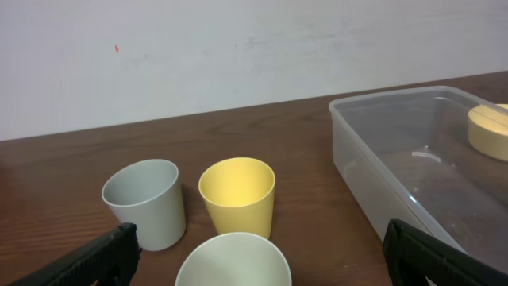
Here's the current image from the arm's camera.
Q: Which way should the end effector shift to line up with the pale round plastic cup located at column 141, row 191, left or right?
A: left
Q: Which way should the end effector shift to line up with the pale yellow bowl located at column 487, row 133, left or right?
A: right
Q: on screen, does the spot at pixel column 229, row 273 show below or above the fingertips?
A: below
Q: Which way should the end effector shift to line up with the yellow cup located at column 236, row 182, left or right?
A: left
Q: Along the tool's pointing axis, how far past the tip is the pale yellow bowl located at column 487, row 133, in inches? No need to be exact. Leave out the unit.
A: 8
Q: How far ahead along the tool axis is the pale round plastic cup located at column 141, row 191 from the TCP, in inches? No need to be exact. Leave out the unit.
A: 7
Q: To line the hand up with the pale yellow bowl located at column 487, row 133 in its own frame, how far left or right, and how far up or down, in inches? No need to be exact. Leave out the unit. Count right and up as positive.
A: 11, -2
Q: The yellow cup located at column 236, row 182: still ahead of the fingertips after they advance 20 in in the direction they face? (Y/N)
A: N
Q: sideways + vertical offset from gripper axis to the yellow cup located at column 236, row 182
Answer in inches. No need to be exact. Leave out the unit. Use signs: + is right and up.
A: -1, -4
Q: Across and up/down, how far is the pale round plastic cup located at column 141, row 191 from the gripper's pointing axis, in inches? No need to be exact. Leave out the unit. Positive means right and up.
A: -5, -4
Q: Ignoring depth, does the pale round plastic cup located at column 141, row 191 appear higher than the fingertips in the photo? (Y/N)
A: Y
